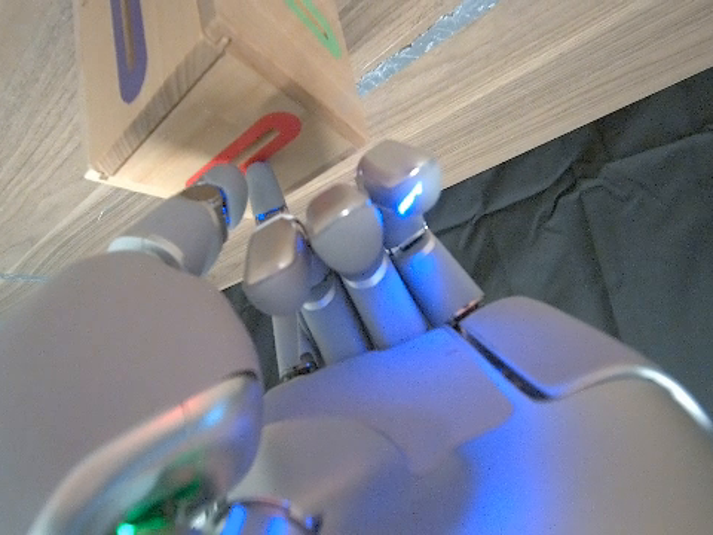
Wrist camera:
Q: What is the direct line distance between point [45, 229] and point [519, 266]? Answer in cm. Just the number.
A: 51.9
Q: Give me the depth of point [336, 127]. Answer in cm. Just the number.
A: 14.3
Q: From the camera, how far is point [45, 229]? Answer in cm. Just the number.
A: 27.0
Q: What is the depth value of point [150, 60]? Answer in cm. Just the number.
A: 10.4
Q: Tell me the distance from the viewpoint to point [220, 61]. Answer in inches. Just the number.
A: 3.9
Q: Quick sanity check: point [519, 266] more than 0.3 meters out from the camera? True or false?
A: true
